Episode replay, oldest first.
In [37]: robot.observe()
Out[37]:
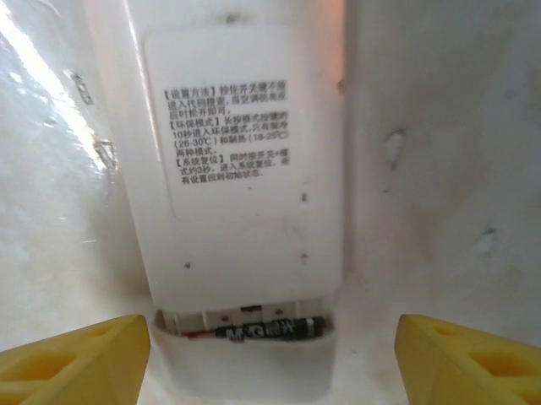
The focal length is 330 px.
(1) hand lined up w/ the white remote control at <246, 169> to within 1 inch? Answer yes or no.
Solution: no
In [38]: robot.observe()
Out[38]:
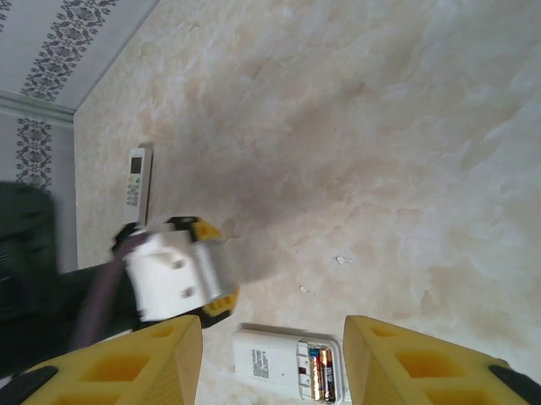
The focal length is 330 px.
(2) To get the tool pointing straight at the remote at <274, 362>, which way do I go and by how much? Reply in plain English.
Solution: 0.2 inches to the right and 7.9 inches down to line up with the remote at <274, 362>.
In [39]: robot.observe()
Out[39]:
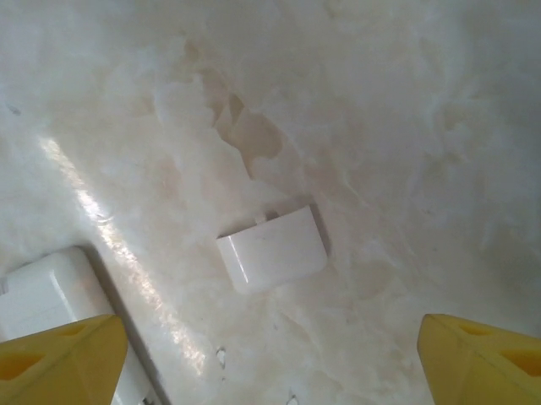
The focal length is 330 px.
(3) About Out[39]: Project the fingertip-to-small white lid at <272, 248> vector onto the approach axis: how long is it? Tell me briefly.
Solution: 3.5 inches from the fingertips.
